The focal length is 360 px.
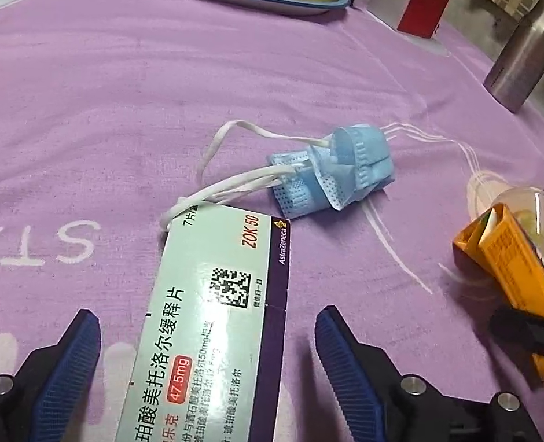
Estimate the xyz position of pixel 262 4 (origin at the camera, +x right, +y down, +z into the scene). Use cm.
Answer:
(-0.1, -22.8, 32.8)

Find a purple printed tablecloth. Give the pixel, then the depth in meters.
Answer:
(70, 94), 0.180 meters

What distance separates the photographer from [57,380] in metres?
0.069

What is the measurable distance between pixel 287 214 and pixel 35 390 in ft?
0.426

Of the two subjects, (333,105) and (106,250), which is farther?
(333,105)

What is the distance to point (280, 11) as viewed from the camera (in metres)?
0.342

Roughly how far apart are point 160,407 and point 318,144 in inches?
5.10

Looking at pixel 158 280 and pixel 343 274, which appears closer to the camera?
pixel 158 280

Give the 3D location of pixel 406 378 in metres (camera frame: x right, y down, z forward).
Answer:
(0.036, 0.039, 0.080)

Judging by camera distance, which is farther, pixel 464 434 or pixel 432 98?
pixel 432 98

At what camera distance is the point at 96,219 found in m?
0.138

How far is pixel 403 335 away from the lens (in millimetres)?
153

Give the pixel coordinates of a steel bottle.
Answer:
[527, 54]

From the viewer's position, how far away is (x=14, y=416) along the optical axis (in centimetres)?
5.4

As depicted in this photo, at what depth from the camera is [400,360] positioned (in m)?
0.145

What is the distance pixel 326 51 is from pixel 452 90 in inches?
6.91

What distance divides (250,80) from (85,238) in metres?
0.163

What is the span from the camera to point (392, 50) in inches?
15.16

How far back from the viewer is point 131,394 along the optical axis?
9.7cm
